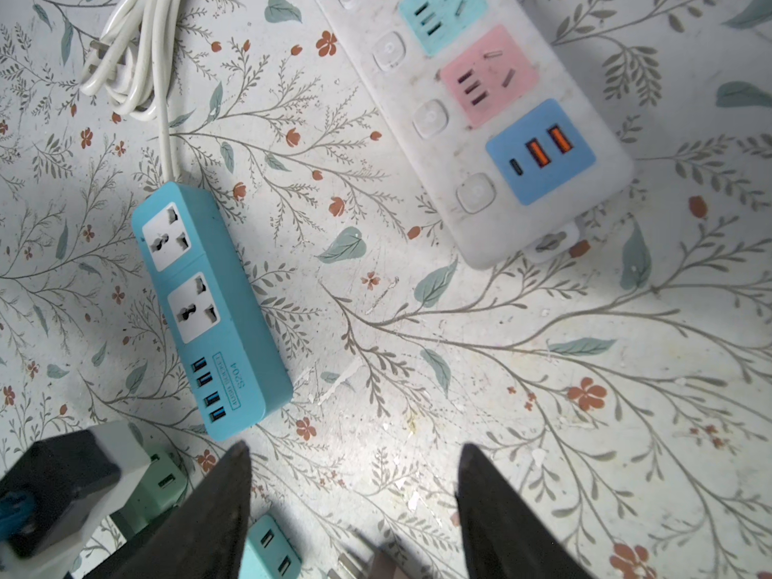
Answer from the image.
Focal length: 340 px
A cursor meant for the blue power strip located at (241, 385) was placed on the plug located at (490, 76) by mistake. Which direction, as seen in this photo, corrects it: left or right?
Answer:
left
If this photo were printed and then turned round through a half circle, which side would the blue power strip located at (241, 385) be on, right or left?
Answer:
right
